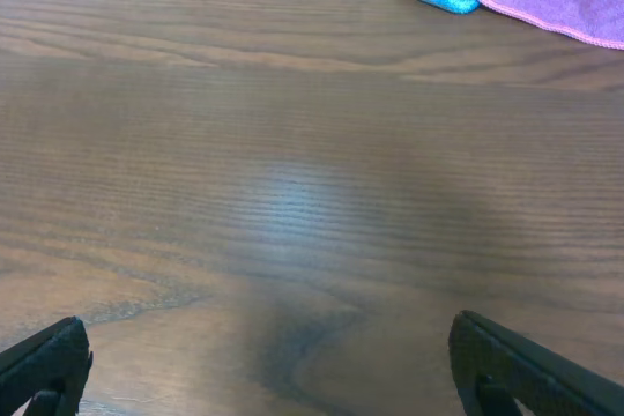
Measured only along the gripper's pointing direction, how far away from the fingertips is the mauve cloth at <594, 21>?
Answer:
It's 10.0 inches.
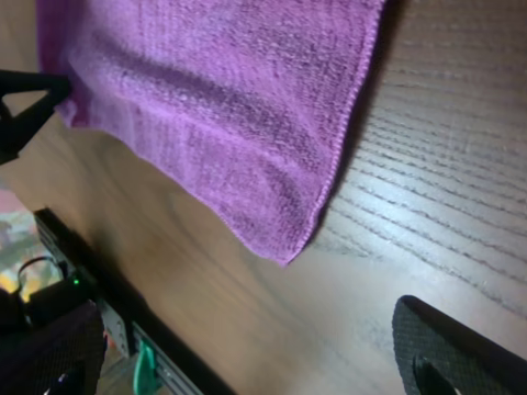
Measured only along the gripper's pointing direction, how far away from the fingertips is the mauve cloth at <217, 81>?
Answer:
It's 5.8 inches.
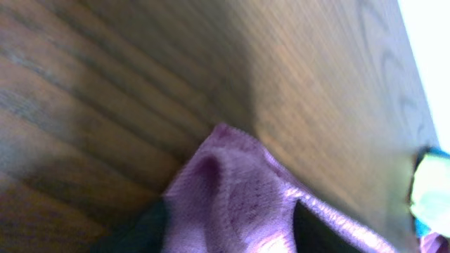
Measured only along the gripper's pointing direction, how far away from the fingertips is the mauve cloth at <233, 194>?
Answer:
It's 0.5 inches.
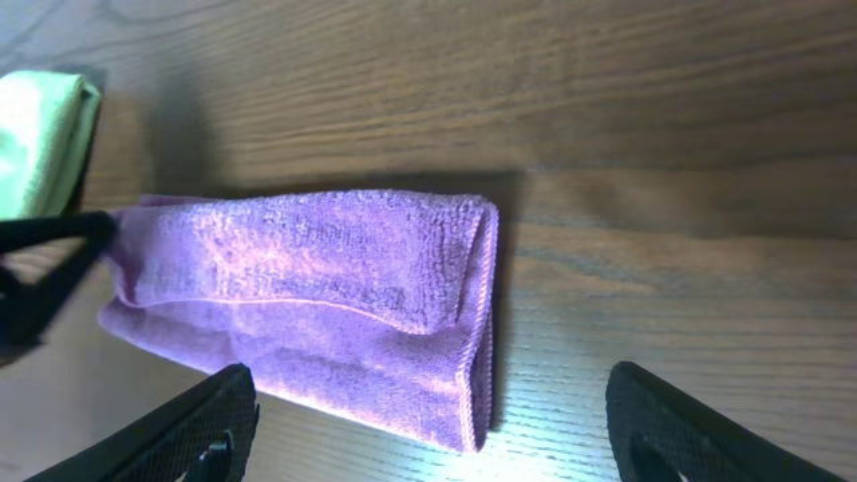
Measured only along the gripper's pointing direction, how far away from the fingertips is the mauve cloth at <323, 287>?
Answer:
It's 4.8 inches.
